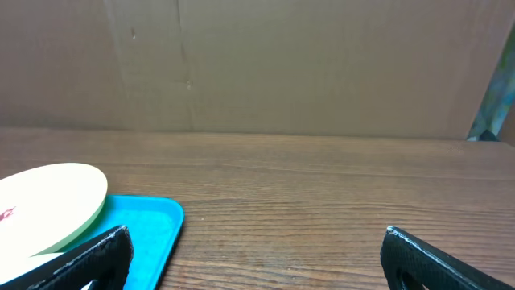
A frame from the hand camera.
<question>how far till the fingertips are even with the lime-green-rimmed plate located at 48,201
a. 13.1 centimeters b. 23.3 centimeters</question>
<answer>b</answer>
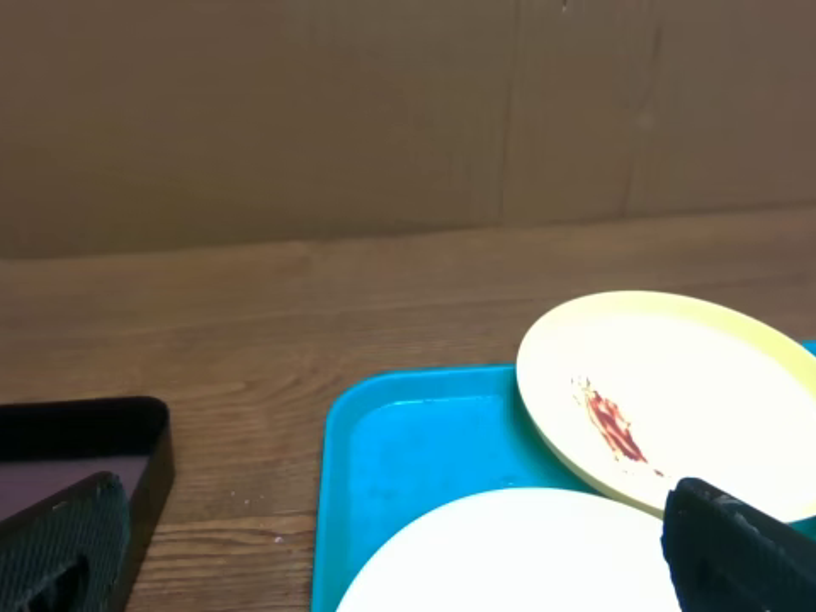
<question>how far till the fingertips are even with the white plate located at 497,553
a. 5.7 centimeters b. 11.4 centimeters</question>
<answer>b</answer>
